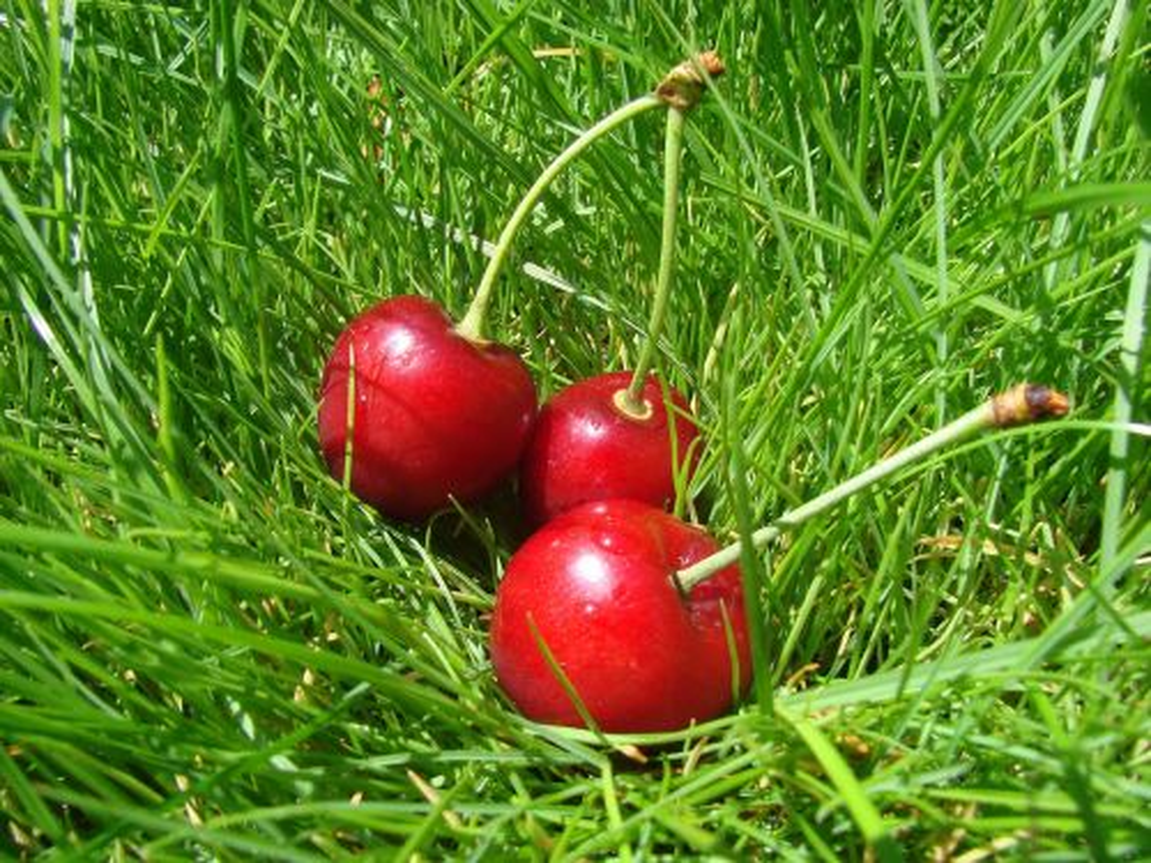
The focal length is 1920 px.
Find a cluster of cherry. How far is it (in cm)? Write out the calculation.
Location: (583, 482)
Opposite edges: (417, 302), (749, 682)
Size in pixels = √((749 - 417)² + (682 - 302)²) = 505 px
Actual size ≈ 5.2 cm
Depth = focal length × actual size / size in pixels = 1920 × 5.2 / 505 = 19.8 cm
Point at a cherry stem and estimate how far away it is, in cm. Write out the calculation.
Location: (956, 431)
Opposite edges: (675, 578), (1053, 390)
Size in pixels = √((1053 - 675)² + (578 - 390)²) = 422 px
Actual size ≈ 3.6 cm
Depth = focal length × actual size / size in pixels = 1920 × 3.6 / 422 = 16.4 cm
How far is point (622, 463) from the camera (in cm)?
20.2
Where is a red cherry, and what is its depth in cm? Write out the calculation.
Location: (618, 622)
Opposite edges: (498, 592), (749, 654)
Size in pixels = √((749 - 498)² + (654 - 592)²) = 259 px
Actual size ≈ 2.4 cm
Depth = focal length × actual size / size in pixels = 1920 × 2.4 / 259 = 17.8 cm
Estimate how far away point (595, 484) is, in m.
0.202
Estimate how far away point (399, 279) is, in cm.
23.2
